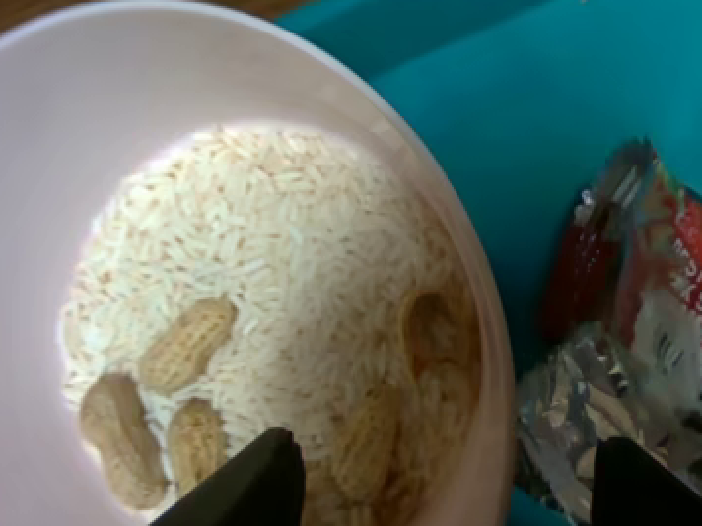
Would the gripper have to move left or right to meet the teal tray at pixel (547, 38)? The lateral correction needed for the teal tray is to the right.
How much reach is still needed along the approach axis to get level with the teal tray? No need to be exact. Moving straight along its axis, the tool tip reaches the level of the teal tray after 6 cm.
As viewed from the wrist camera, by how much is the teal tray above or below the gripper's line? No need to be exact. Relative to where the jaws point in the wrist view, the teal tray is 5 cm up.
